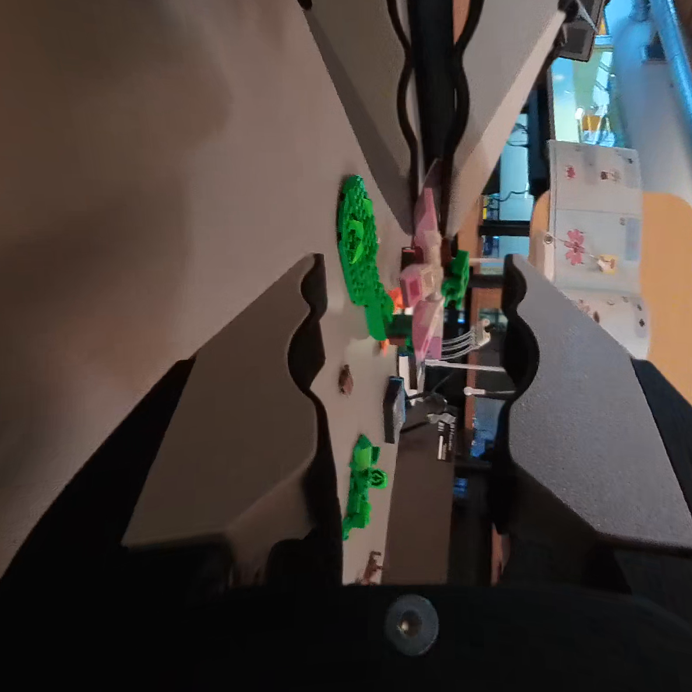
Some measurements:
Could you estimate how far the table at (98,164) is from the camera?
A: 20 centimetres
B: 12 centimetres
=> B
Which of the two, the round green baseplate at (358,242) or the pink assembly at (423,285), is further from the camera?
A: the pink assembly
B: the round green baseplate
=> B
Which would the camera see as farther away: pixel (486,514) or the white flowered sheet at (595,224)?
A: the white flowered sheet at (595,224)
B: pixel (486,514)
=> B
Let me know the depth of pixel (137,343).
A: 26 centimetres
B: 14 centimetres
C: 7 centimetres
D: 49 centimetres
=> B
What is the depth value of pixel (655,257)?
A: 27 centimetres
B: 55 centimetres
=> B
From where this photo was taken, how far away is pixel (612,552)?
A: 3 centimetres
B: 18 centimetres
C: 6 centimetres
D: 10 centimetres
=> C
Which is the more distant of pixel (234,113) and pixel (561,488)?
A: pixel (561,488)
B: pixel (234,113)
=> B
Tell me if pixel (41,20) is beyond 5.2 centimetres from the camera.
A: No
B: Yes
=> B
